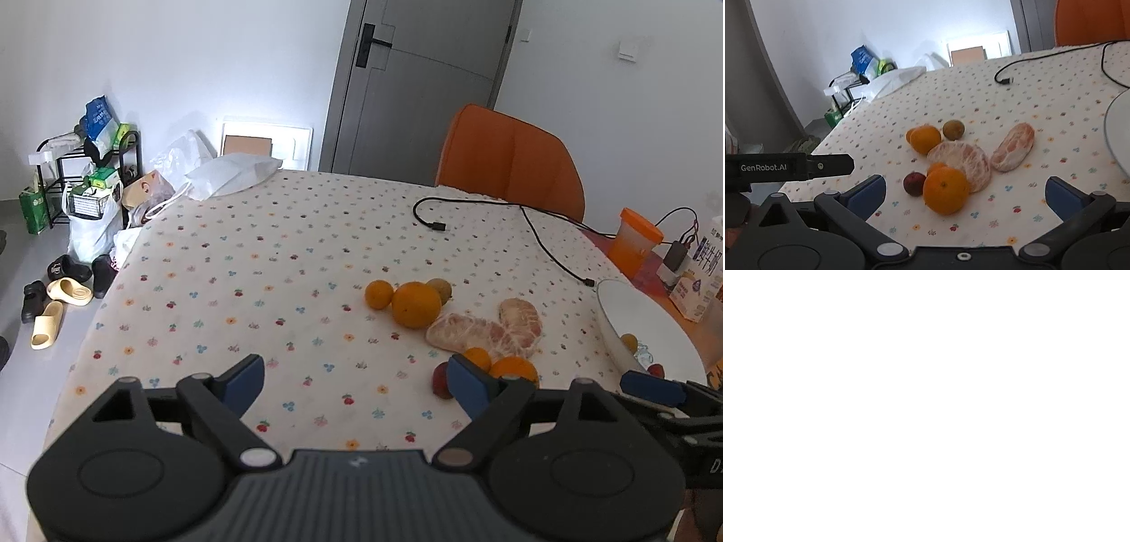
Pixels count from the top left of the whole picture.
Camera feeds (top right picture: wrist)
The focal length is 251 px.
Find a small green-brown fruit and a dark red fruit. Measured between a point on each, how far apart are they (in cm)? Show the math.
Small green-brown fruit: pixel (954, 129), depth ≈ 31.7 cm
Dark red fruit: pixel (914, 183), depth ≈ 24.8 cm
Difference in the image plane ≈ 6.5 cm
Depth difference = 31.7 - 24.8 = 6.9 cm
Total distance = √(difference in the image plane² + depth difference²) = √(6.5² + 6.9²) = 9.5 cm
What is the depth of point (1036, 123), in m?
0.309
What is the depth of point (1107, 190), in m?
0.188
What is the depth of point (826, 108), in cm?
242.4
